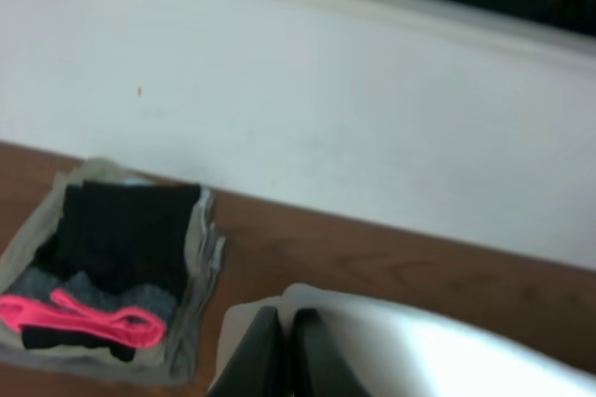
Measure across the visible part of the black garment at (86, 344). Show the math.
Real size ≈ 12.2 cm
Edge pixels: (21, 335), (133, 351)
Size in the image = √((133 − 21)² + (351 − 335)²) = 113 px
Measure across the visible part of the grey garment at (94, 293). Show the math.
Real size ≈ 18.3 cm
Edge pixels: (16, 281), (177, 306)
Size in the image = √((177 − 16)² + (306 − 281)²) = 163 px
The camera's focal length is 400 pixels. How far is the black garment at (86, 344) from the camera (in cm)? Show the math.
Depth = focal length × real size ÷ size in the image = 400 × 12.2 ÷ 113 = 43.2 cm
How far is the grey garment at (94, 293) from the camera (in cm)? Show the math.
Depth = focal length × real size ÷ size in the image = 400 × 18.3 ÷ 163 = 44.9 cm
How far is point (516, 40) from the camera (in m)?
0.503
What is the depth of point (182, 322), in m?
0.500
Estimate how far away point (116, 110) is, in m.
0.642
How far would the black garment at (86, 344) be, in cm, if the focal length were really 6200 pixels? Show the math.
Depth = focal length × real size ÷ size in the image = 6200 × 12.2 ÷ 113 = 669.4 cm
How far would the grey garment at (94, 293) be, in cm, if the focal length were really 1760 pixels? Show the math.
Depth = focal length × real size ÷ size in the image = 1760 × 18.3 ÷ 163 = 197.6 cm
